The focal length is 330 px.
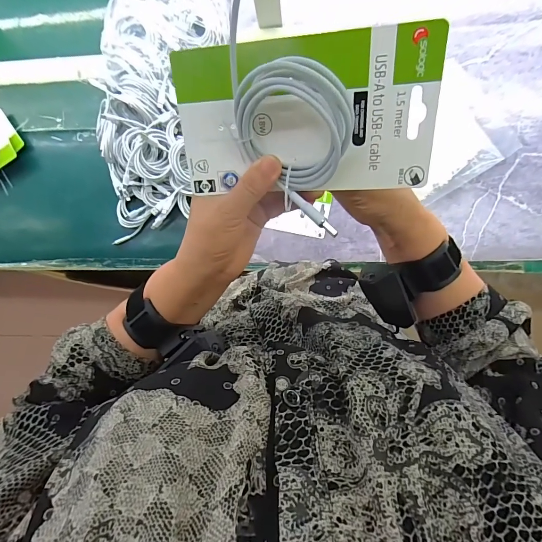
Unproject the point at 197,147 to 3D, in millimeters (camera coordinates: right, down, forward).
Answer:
(-57, -96, 257)

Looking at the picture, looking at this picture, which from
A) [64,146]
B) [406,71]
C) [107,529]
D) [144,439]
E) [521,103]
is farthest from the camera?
[64,146]

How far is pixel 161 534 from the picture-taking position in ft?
0.469

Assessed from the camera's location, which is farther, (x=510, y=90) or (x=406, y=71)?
(x=510, y=90)

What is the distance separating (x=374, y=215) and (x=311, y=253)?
36.5 centimetres

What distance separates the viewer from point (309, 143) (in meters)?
0.250

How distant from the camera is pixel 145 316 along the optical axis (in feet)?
0.931

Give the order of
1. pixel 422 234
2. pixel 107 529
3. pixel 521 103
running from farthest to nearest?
pixel 521 103 > pixel 422 234 > pixel 107 529

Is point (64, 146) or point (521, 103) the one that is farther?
point (64, 146)

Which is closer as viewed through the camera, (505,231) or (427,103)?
(427,103)

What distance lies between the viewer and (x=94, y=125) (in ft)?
2.313

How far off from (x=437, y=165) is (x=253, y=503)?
0.619m

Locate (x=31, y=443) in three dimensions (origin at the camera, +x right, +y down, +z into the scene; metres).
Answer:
(-0.186, 0.134, 0.258)

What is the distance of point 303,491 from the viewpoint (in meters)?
0.157

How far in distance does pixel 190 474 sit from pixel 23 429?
190mm

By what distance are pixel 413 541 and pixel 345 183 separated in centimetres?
21.4

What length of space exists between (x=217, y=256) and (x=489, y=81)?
649mm

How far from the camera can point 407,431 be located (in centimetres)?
17.8

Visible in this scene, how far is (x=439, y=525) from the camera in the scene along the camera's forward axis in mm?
151

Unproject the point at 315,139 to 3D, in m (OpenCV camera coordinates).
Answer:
(0.033, -0.099, 0.249)

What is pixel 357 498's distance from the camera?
0.163 meters

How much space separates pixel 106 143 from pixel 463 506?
0.702 m

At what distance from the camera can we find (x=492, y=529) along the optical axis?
0.151 metres
